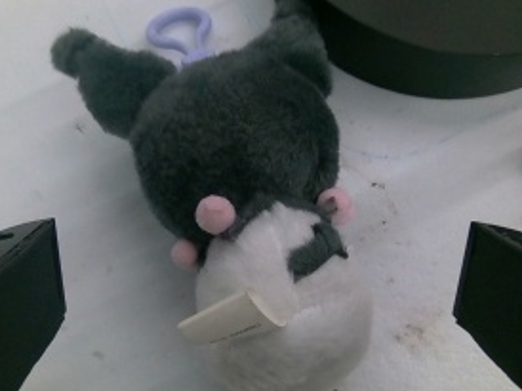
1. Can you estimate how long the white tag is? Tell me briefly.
It's 20 mm long.
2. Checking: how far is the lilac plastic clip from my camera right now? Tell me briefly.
179 mm from the camera.
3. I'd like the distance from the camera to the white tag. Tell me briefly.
Close to 87 mm.
